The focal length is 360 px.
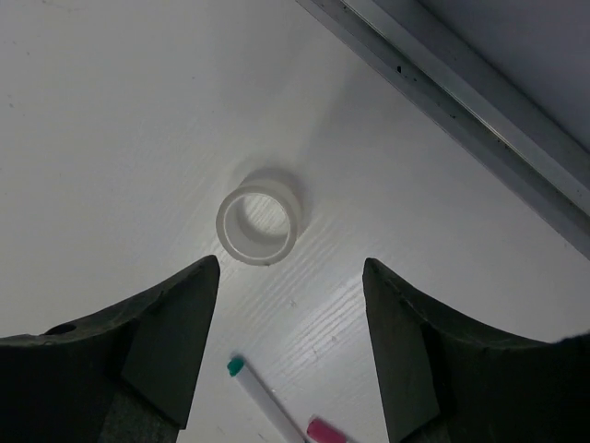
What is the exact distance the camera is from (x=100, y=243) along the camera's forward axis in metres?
0.254

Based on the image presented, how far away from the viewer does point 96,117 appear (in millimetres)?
221

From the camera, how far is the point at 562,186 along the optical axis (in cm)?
19.3

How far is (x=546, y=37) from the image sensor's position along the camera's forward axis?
0.190m

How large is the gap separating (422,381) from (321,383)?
0.209 metres

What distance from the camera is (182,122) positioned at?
0.212 metres

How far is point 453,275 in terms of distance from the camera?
0.713 feet

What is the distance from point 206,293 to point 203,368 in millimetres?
177

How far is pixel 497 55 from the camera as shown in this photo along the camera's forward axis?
7.80 inches

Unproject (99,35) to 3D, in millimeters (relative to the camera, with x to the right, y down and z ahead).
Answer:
(-115, -104, 202)

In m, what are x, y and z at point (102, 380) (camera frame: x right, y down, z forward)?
(-0.037, 0.030, 0.066)

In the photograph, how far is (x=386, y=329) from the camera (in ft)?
0.348

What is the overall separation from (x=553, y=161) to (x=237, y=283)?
20.0 cm

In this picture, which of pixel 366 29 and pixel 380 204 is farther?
pixel 380 204

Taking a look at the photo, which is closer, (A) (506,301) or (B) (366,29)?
(B) (366,29)

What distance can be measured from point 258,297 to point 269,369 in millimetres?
62

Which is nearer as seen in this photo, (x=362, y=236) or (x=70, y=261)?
(x=362, y=236)
